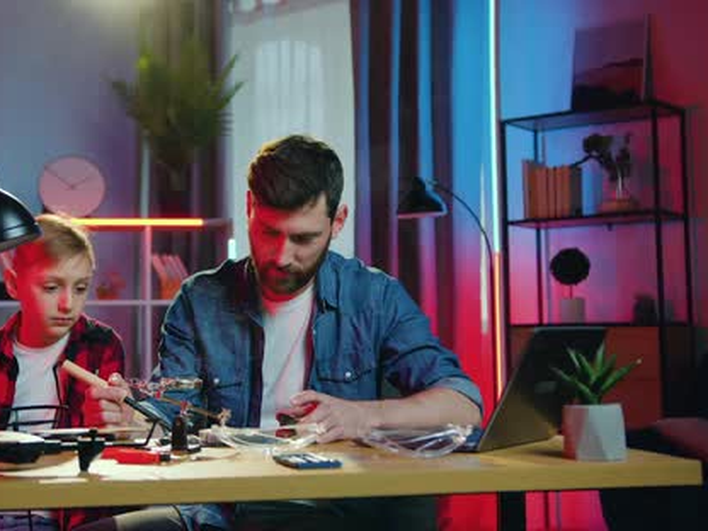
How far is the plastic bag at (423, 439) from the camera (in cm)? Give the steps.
Edge pixels: (360, 440), (472, 433)
Real size ≈ 18.6 cm
Size in pixels = √((472 - 360)² + (440 - 433)²) = 112 px
Focal length ≈ 1030 px
Distance from the camera = focal length · real size / size in pixels = 1030 · 18.6 / 112 = 171.1 cm
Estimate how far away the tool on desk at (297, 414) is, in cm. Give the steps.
Edge pixels: (277, 422), (319, 402)
Real size ≈ 8.8 cm
Size in pixels = √((319 - 277)² + (422 - 402)²) = 47 px
Distance from the camera = focal length · real size / size in pixels = 1030 · 8.8 / 47 = 192.9 cm
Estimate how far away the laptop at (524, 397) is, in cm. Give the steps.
Edge pixels: (461, 450), (606, 330)
Real size ≈ 31.9 cm
Size in pixels = √((606 - 461)² + (450 - 330)²) = 188 px
Distance from the camera = focal length · real size / size in pixels = 1030 · 31.9 / 188 = 174.8 cm
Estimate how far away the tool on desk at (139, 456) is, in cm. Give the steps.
Edge pixels: (102, 454), (170, 458)
Real size ≈ 10.7 cm
Size in pixels = √((170 - 102)² + (458 - 454)²) = 68 px
Distance from the camera = focal length · real size / size in pixels = 1030 · 10.7 / 68 = 162.1 cm
